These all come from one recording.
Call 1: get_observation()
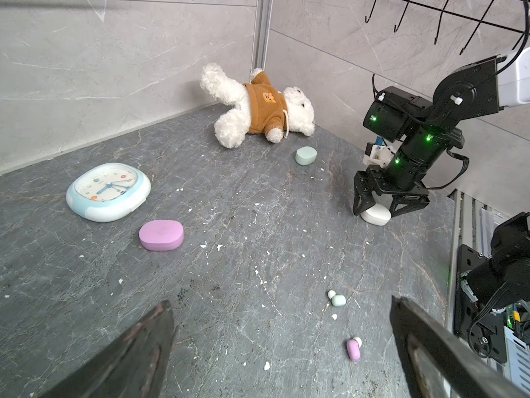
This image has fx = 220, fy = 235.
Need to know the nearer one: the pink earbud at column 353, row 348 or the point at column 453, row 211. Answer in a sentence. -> Of the pink earbud at column 353, row 348 and the point at column 453, row 211, the lower depth value goes to the pink earbud at column 353, row 348.
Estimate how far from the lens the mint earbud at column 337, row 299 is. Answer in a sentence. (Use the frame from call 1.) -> The mint earbud at column 337, row 299 lies at roughly 33.0 cm from the camera.
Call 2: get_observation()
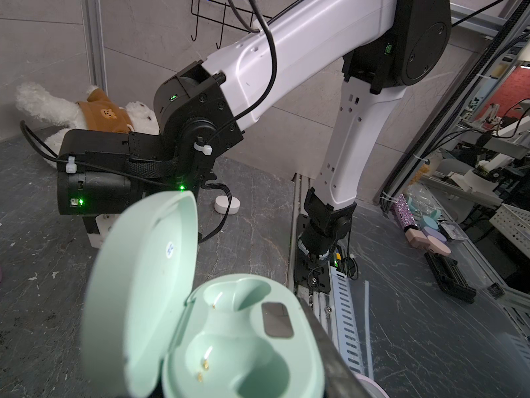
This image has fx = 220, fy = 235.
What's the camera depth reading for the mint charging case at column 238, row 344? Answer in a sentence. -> The camera's distance to the mint charging case at column 238, row 344 comes out to 6.4 cm.
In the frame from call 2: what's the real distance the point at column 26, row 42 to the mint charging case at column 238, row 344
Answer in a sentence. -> The distance separating the point at column 26, row 42 and the mint charging case at column 238, row 344 is roughly 80.0 cm.
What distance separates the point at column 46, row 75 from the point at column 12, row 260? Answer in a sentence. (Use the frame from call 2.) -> The Euclidean distance from the point at column 46, row 75 to the point at column 12, row 260 measures 51.0 cm.
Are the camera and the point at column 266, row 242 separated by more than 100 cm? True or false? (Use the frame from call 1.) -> false
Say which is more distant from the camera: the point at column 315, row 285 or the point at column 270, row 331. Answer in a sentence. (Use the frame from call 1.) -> Of the point at column 315, row 285 and the point at column 270, row 331, the one sitting further away is the point at column 315, row 285.
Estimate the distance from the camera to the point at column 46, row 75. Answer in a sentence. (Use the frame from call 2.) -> The point at column 46, row 75 sits 53.8 cm from the camera.
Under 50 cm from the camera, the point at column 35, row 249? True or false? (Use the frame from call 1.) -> true
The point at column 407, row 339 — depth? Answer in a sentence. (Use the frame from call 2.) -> From the lens, the point at column 407, row 339 is about 43.1 cm away.
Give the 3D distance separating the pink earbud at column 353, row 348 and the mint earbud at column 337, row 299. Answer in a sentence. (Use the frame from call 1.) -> Measured point to point, the pink earbud at column 353, row 348 and the mint earbud at column 337, row 299 are 5.9 cm apart.
